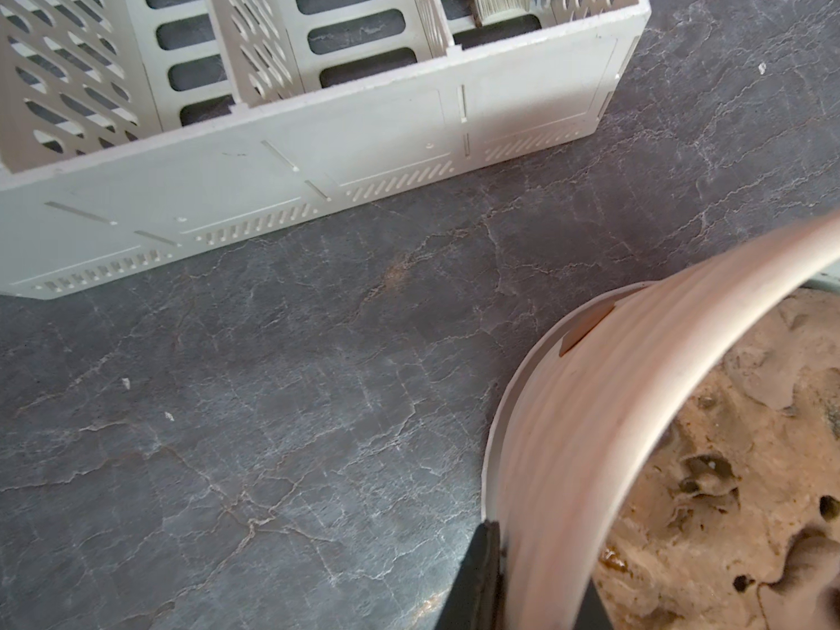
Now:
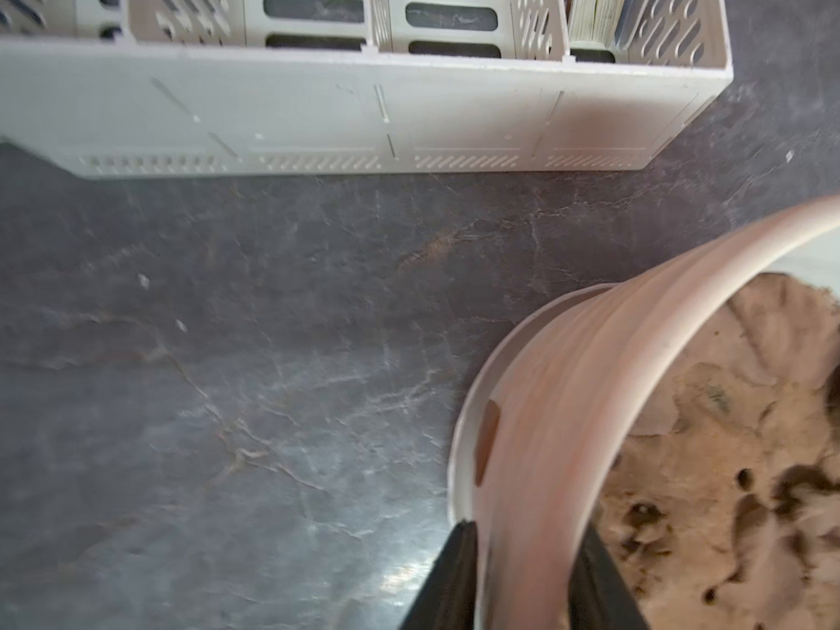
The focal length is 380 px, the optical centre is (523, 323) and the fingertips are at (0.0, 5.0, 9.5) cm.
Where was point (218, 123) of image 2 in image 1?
[136, 220]
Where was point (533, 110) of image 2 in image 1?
[441, 112]
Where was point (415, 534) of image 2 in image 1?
[433, 566]
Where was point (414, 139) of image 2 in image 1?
[335, 176]
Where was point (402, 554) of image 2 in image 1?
[424, 587]
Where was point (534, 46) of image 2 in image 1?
[436, 39]
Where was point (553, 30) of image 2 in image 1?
[437, 21]
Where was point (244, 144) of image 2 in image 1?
[174, 231]
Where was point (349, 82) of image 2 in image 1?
[234, 146]
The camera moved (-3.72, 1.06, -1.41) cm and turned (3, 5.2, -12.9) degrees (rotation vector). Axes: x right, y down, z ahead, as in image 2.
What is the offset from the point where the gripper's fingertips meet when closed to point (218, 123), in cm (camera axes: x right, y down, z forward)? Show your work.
Same point in image 1: (136, 220)
Lens distortion: small
Without the rotation = (136, 220) rotated by (-3, -5.2, 12.9) degrees = (103, 138)
Shift in x = 103 - 218 = -115 px
Pixels from centre = 103 - 523 = -420 px
Depth = (focal length × move right - pixels from centre × move ahead) / shift = (380 × (-3.72) - (-420) × (-1.41)) / (-115) = (-1413.6 - 592.2) / (-115) = -2005.8 / (-115) = 17.4 cm
Right of the camera ≈ -14.0 cm
Down from the camera ≈ -8.6 cm
From the fingertips = (right, down, depth) - fingertips = (-14.0, -8.6, 17.4) - (0.0, 5.0, 9.5) = (-14.0, -13.6, 7.9) cm
Between the fingers? no
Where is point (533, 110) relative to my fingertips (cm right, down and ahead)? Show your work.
Same point in image 1: (441, 112)
Lens distortion: small
Without the rotation = (441, 112) rotated by (-3, -5.2, 12.9) degrees = (454, 117)
Shift in x = 454 - 533 = -79 px
Pixels from centre = 454 - 523 = -69 px
Depth = (focal length × move right - pixels from centre × move ahead) / shift = (380 × (-3.72) - (-69) × (-1.41)) / (-79) = (-1413.6 - 97.29) / (-79) = -1510.89 / (-79) = 19.1 cm
Right of the camera ≈ 0.5 cm
Down from the camera ≈ -10.1 cm
From the fingertips = (right, down, depth) - fingertips = (0.5, -10.1, 19.1) - (0.0, 5.0, 9.5) = (0.5, -15.1, 9.6) cm
Between the fingers? no
